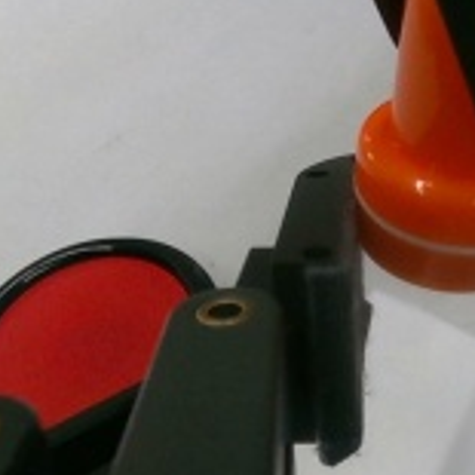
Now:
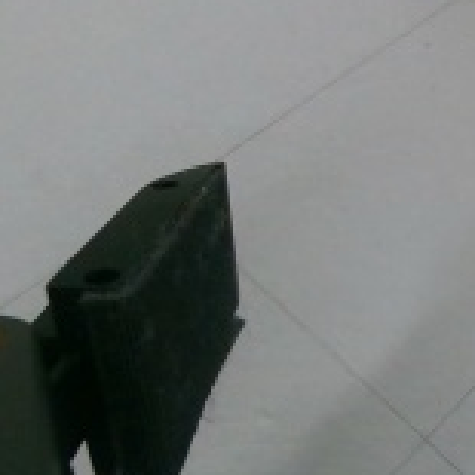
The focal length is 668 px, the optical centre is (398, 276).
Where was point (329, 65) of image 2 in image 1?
out of view
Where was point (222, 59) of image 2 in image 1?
out of view
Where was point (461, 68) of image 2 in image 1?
out of view
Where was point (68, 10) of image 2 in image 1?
out of view
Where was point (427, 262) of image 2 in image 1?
out of view
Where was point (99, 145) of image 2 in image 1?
out of view
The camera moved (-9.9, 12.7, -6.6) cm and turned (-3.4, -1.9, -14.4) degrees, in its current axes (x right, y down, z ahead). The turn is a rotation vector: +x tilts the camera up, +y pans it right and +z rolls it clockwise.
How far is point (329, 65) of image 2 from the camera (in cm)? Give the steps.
In image 1: out of view, so can't triangulate
Estimated depth ≈ 20.2 cm
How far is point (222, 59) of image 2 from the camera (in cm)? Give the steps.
In image 1: out of view, so can't triangulate
Estimated depth ≈ 20.1 cm
